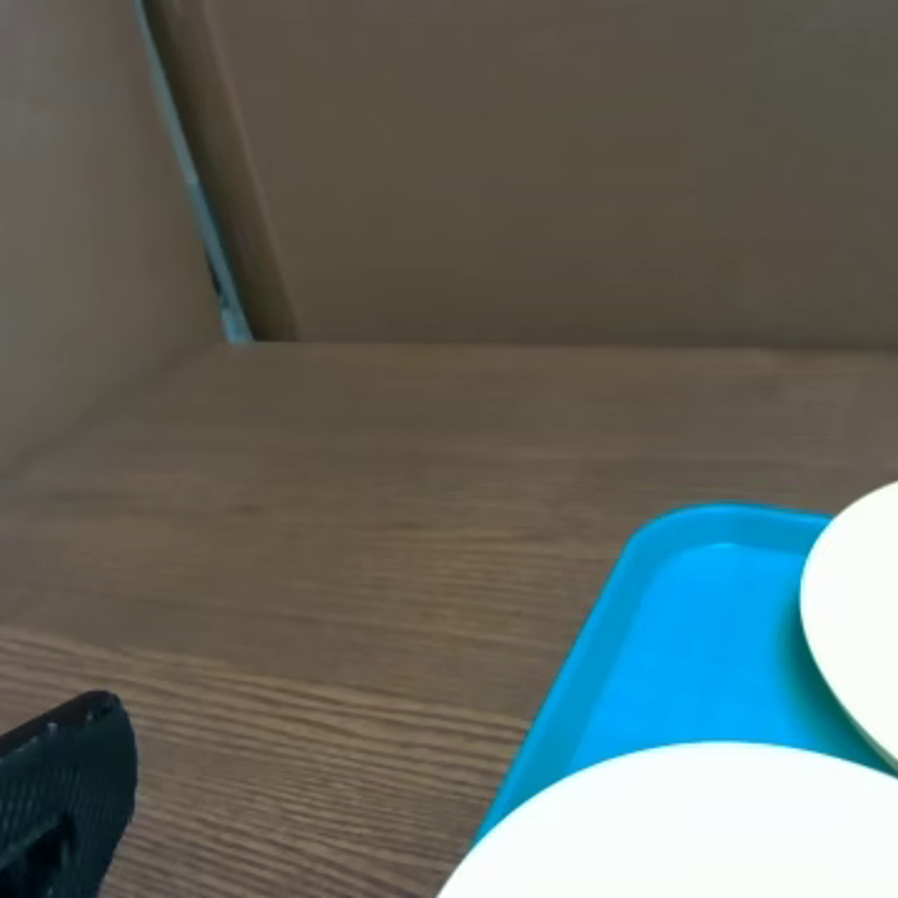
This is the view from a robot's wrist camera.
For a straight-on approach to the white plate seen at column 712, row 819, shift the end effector 57 mm to the right and 137 mm down.
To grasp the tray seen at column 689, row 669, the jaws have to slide right.
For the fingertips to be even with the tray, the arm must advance 181 mm.
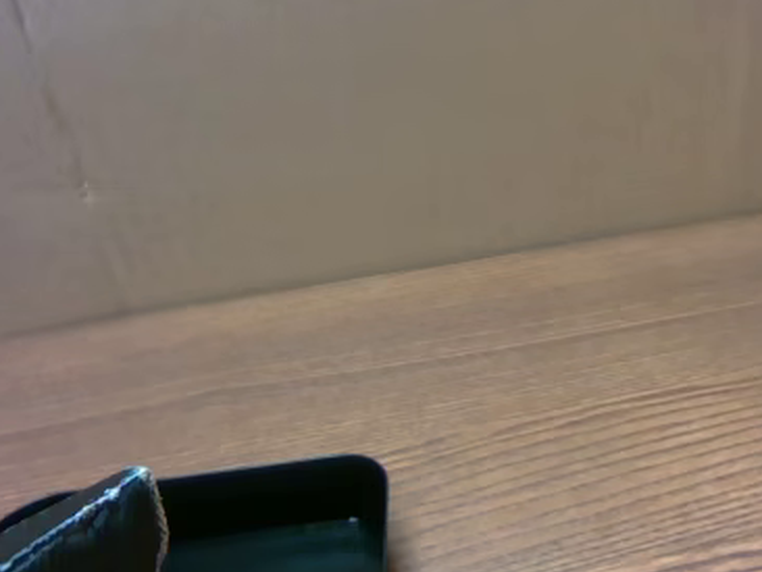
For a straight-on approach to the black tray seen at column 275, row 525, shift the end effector 105 mm to the left and 192 mm down.
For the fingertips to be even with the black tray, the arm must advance 181 mm.
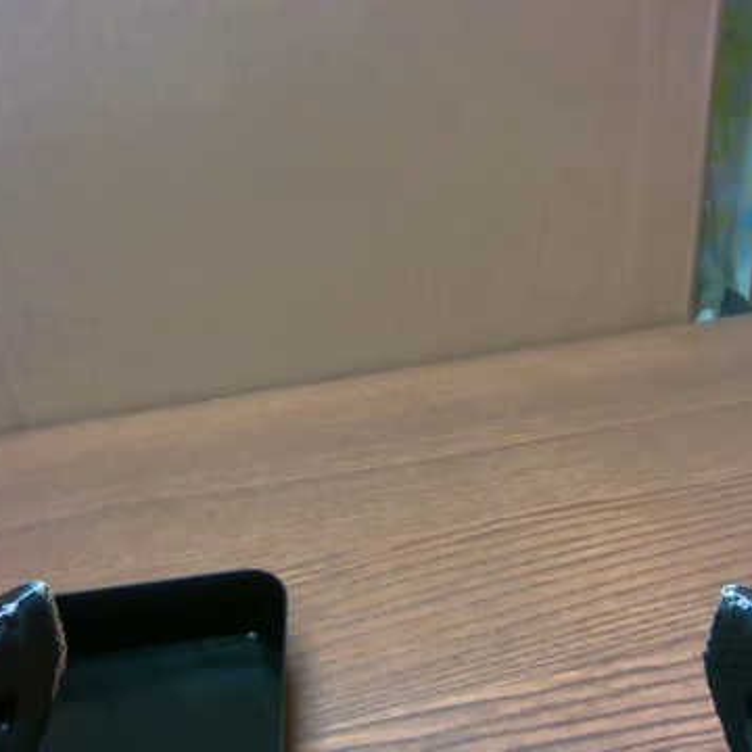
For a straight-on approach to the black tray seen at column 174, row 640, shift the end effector 105 mm to the left and 192 mm down.
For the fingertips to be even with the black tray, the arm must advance 181 mm.
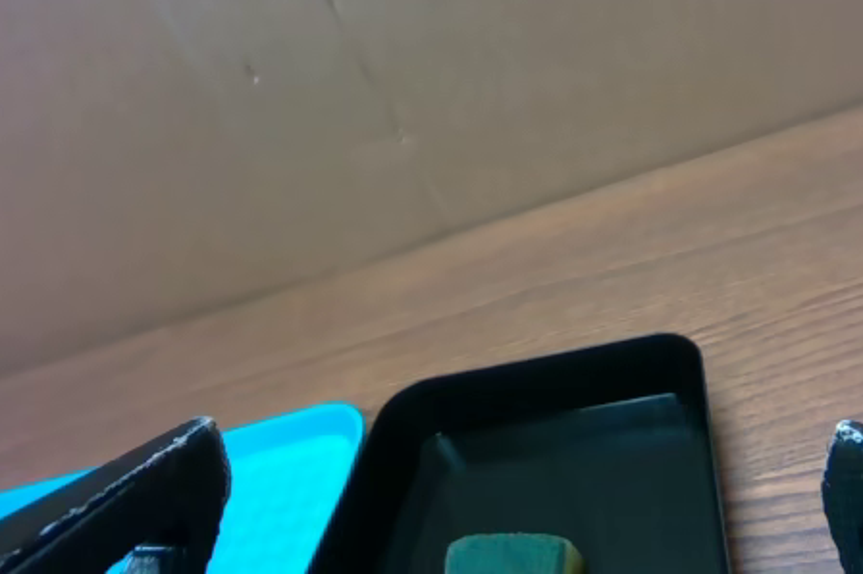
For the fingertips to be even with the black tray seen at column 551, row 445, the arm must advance 195 mm.
